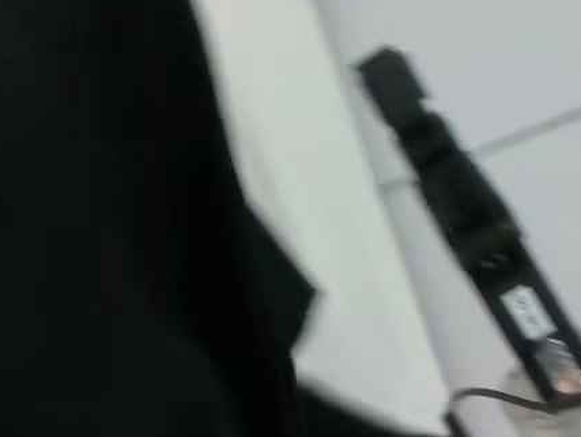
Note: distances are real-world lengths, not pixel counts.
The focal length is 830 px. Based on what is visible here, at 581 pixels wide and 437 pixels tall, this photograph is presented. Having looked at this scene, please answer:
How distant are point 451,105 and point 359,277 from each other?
18.0 centimetres

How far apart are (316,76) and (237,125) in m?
0.20

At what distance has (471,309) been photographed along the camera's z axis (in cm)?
63.6

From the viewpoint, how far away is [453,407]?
61.3 centimetres

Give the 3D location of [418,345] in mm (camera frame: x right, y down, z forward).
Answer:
(94, 93, 603)

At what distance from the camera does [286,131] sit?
1.625 feet

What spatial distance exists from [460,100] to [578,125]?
0.293ft

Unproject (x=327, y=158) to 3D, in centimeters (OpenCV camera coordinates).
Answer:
(2.5, -4.0, 55.7)

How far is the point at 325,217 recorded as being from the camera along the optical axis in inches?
19.94

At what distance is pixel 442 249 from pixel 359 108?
5.16 inches

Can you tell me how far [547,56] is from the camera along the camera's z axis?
60.6 centimetres

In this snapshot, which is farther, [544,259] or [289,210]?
[544,259]

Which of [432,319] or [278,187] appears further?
[432,319]

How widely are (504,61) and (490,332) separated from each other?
206 mm

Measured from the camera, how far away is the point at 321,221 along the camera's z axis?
0.50 metres

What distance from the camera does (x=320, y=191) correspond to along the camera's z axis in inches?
20.36

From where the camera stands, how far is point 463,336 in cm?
63.9

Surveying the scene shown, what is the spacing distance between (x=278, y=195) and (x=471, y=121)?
0.796 feet

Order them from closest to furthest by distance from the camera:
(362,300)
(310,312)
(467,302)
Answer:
(310,312)
(362,300)
(467,302)

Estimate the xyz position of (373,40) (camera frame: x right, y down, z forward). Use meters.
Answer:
(0.065, -0.141, 0.651)

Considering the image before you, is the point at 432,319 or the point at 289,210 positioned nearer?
the point at 289,210

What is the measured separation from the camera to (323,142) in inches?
22.17

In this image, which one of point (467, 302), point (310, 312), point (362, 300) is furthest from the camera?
point (467, 302)
